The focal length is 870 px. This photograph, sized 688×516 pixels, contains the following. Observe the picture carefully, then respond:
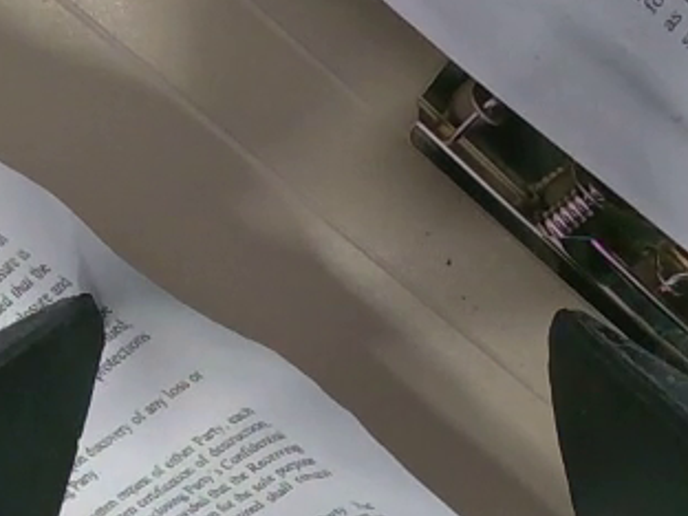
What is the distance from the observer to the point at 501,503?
189mm

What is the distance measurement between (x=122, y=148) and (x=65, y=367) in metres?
0.039

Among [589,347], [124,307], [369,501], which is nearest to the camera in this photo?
[589,347]

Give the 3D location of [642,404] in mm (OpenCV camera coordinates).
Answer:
(35, 17, 101)

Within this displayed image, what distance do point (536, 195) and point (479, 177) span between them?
11 mm

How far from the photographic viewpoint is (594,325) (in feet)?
0.437

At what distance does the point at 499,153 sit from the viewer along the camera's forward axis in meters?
0.149

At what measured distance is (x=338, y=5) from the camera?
13.9cm

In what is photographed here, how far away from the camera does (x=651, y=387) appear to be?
10.5 cm

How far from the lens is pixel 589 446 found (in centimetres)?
12.4

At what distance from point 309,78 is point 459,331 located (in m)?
0.058

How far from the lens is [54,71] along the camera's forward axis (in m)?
0.144

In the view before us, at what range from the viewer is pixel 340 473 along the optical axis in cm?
18.5

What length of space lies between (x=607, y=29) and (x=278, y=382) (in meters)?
0.091

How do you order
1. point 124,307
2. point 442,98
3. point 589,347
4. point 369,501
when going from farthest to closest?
point 369,501 → point 124,307 → point 442,98 → point 589,347

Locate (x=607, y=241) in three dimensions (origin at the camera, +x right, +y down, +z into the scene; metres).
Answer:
(0.048, -0.003, 0.156)

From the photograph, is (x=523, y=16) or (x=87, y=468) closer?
(x=523, y=16)

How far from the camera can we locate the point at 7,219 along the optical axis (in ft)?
0.515

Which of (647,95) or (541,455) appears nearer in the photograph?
(647,95)

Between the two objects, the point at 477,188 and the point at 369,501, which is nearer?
the point at 477,188

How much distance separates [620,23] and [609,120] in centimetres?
1.7

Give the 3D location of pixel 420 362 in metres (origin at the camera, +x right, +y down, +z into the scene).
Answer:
(0.015, 0.021, 0.172)

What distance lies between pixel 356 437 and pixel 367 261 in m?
0.041
